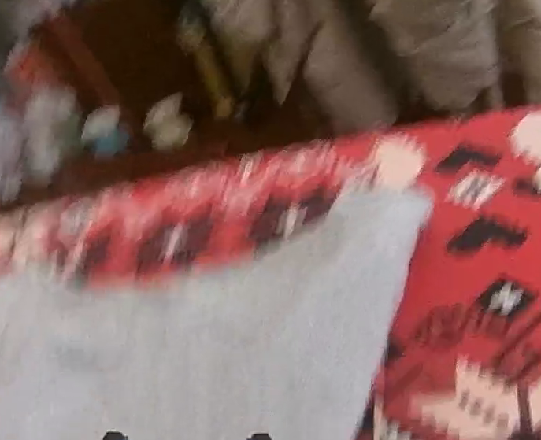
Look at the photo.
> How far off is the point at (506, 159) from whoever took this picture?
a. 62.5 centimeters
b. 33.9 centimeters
b
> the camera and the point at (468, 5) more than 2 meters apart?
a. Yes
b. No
b
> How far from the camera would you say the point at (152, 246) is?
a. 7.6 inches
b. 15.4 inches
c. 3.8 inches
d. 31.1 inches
b
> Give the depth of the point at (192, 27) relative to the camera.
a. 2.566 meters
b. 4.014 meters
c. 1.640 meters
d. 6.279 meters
c
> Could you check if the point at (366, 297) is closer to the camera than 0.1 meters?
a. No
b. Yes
a
